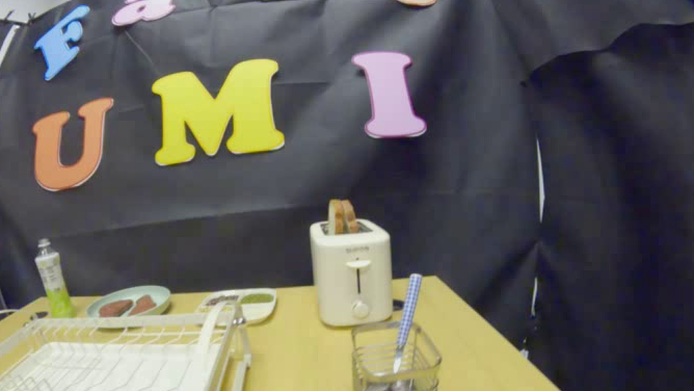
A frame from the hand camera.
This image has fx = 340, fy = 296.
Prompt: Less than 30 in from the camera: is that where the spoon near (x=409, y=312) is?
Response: Yep.

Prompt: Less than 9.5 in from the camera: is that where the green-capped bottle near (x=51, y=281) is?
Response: Nope.

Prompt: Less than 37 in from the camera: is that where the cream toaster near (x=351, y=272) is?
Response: Yep.

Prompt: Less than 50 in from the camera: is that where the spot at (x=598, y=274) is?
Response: Yep.

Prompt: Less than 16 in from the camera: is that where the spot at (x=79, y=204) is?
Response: Nope.

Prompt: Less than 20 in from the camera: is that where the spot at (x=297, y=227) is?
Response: Nope.

